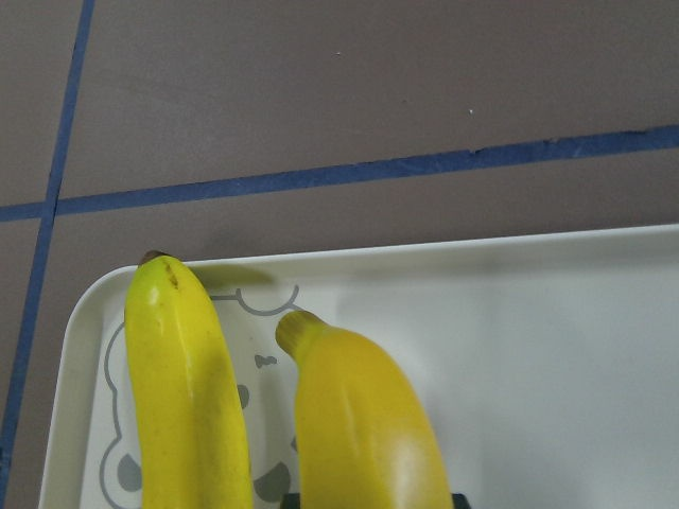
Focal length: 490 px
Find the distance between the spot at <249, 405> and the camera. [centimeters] about 21.5 centimeters
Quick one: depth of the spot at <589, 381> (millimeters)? about 179 millimeters
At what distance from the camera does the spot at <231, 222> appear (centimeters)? about 24.5 centimeters
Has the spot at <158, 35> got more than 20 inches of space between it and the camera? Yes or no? no
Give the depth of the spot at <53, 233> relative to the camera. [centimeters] about 27.8 centimeters
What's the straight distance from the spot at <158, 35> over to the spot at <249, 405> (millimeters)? about 225 millimeters
